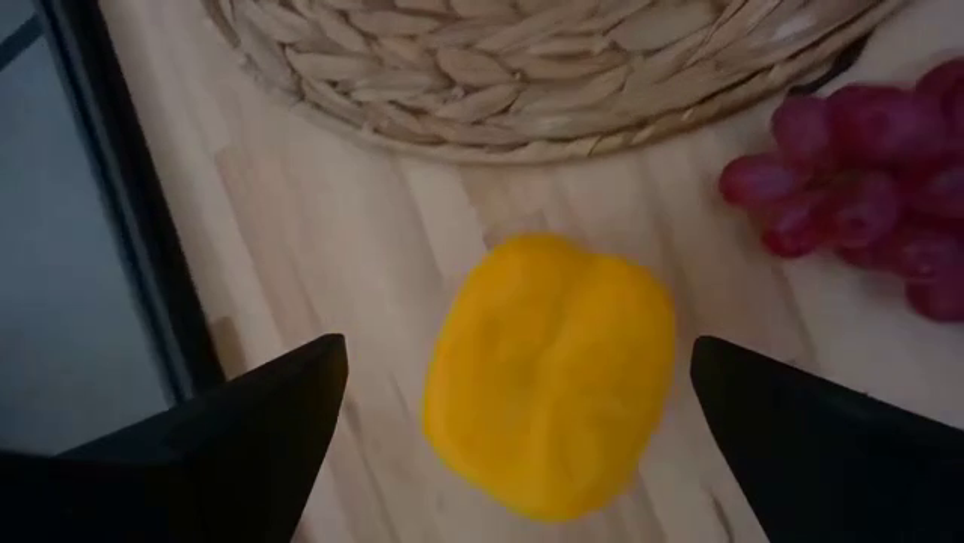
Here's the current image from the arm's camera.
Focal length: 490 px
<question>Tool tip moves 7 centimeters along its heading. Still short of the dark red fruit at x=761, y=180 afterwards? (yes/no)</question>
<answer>No.</answer>
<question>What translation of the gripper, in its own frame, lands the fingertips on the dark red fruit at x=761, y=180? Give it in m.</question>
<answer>Right 0.068 meters / up 0.034 meters / forward 0.043 meters.</answer>
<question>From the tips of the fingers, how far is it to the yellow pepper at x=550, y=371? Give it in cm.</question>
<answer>1.6 centimeters.</answer>
